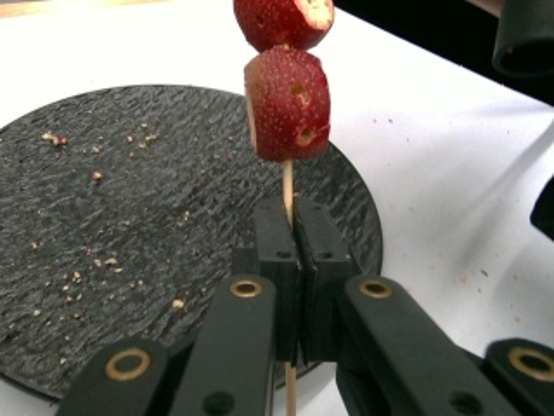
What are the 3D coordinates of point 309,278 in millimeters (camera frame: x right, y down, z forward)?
(7, 15, 80)

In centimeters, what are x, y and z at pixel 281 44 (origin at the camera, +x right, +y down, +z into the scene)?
(0.1, -4.3, 9.8)

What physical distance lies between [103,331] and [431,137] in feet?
0.931

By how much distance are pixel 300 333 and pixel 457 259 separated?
0.559 feet

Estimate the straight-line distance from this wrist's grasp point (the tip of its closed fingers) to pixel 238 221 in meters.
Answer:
0.087

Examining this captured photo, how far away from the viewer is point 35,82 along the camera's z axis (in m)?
0.266

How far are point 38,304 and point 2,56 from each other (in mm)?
250

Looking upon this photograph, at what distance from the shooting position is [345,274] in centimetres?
8.0

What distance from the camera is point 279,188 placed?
8.71 inches

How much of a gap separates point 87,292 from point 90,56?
243mm

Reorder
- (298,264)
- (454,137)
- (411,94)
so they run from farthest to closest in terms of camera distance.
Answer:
(411,94) → (454,137) → (298,264)

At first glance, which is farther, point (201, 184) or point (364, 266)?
point (201, 184)

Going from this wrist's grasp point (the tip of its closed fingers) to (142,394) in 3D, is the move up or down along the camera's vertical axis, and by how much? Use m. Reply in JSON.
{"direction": "down", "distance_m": 0.018}

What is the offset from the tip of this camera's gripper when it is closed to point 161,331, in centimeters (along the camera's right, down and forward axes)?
(-4.6, 4.1, 3.0)

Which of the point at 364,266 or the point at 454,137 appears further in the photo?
the point at 454,137

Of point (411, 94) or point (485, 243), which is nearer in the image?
point (485, 243)

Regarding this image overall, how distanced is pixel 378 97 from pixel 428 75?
96mm

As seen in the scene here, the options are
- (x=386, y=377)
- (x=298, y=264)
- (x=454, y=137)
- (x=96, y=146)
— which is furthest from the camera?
(x=454, y=137)

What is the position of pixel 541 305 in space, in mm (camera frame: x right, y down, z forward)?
(141, 52, 211)

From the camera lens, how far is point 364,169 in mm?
269

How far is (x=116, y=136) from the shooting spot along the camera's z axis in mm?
220

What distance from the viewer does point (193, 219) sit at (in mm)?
193

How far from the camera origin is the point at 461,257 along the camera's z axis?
22.5 centimetres

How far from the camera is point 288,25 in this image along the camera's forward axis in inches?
3.74

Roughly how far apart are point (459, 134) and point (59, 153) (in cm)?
30.6

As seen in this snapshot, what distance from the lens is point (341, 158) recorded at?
0.233 metres

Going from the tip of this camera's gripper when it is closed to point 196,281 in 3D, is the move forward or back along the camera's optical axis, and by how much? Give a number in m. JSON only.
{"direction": "forward", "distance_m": 0.052}
